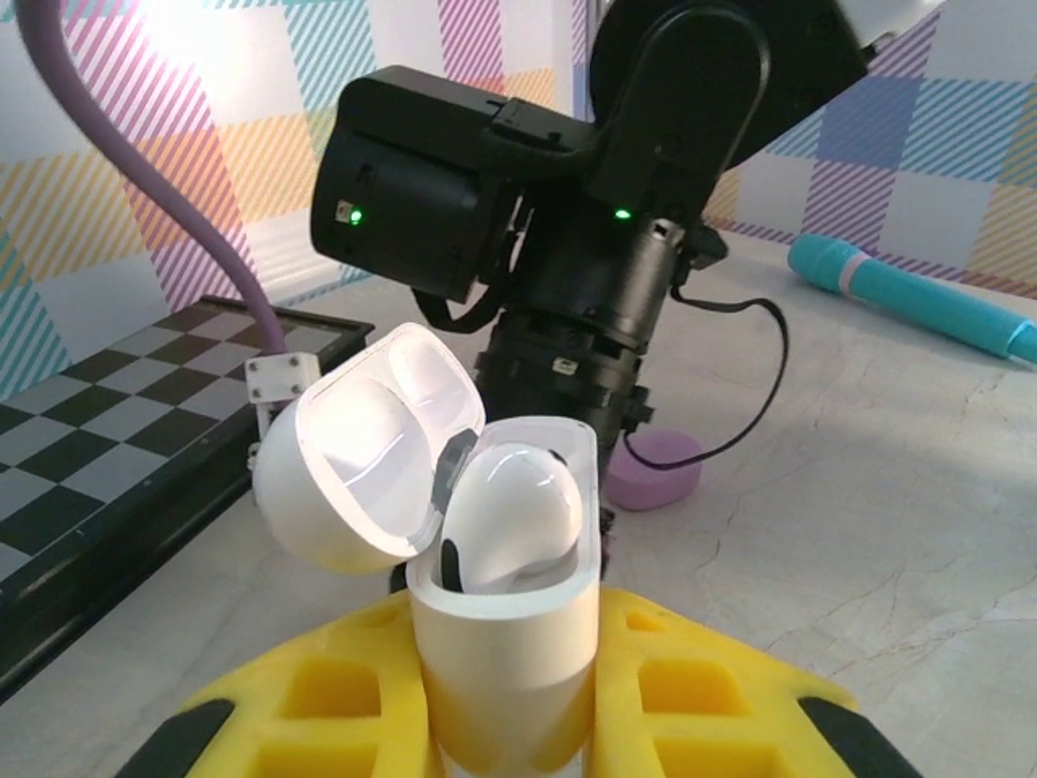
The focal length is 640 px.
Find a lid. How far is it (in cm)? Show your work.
Position in the image: (362, 461)
Endpoints: (321, 378), (430, 545)
Apparent size = √((430 − 321)² + (545 − 378)²) = 199 px
Actual size ≈ 2.2 cm
Distance from the camera = focal length × actual size / apparent size = 640 × 2.2 / 199 = 7.1 cm
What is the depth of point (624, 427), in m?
0.227
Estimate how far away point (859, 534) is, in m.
0.338
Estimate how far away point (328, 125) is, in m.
0.627
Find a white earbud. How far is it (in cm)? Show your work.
Position in the image: (512, 519)
Endpoints: (511, 444), (511, 581)
Apparent size = 581 − 444 = 137 px
Actual size ≈ 1.4 cm
Distance from the camera = focal length × actual size / apparent size = 640 × 1.4 / 137 = 6.5 cm
